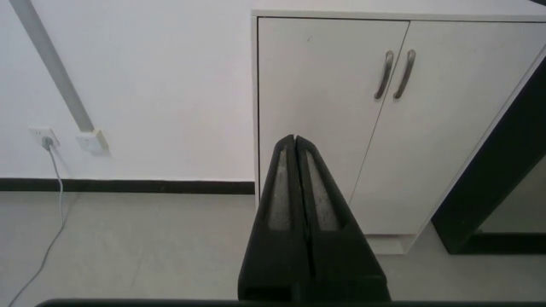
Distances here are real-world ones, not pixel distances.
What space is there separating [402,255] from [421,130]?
21.60 inches

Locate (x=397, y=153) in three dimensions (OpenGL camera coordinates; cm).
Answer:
(28.0, 0.8, -62.3)

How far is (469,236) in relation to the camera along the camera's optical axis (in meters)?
0.83

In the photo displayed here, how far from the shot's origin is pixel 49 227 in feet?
3.25

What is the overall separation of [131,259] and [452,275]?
1.04 m

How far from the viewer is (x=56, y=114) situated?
869mm

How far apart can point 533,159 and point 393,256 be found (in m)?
0.49

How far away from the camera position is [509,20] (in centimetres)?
43.8

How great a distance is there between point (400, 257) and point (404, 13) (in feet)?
2.61

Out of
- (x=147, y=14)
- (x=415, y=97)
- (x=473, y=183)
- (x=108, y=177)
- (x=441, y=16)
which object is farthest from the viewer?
(x=108, y=177)

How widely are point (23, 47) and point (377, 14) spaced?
0.87 metres

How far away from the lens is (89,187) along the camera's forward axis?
3.517ft

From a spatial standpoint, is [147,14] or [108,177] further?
[108,177]

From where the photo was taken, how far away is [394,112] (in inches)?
21.59

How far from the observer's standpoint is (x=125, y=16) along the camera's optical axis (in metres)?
0.68

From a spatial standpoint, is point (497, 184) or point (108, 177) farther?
point (108, 177)

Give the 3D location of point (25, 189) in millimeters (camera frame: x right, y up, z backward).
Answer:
(-958, -129, -1088)

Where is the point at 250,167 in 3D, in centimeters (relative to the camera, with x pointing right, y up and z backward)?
(-7.6, -3.9, -101.6)

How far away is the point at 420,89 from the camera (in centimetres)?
51.8

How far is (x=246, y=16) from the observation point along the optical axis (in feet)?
2.20

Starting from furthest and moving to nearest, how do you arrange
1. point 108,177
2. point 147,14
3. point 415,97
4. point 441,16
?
1. point 108,177
2. point 147,14
3. point 415,97
4. point 441,16

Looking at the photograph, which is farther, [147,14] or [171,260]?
[171,260]

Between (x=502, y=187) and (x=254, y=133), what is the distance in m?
0.66
